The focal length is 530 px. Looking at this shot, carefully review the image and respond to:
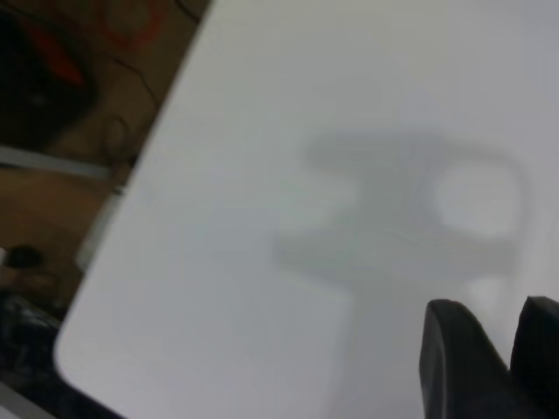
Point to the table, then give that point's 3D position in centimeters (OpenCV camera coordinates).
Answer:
(263, 261), at (-1.7, 3.5, 40.1)

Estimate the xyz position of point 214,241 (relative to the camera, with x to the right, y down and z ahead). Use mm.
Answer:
(-55, 20, 410)

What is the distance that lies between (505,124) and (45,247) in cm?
130.4

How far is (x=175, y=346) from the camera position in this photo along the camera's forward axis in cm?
41.5

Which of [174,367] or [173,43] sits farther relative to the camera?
[173,43]

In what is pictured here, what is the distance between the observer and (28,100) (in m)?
1.321

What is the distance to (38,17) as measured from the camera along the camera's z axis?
4.623ft

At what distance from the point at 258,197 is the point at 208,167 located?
0.047m

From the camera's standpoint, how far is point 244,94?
16.07 inches

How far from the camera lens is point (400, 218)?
380mm

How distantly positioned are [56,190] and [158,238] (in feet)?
3.632

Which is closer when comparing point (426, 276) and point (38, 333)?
point (426, 276)

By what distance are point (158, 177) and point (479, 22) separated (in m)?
0.261

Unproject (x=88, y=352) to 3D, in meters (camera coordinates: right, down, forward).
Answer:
(-0.157, 0.109, 0.431)

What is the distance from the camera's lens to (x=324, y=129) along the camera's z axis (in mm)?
393

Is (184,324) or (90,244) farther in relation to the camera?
(90,244)

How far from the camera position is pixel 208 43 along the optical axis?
416 millimetres

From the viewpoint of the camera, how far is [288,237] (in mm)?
397
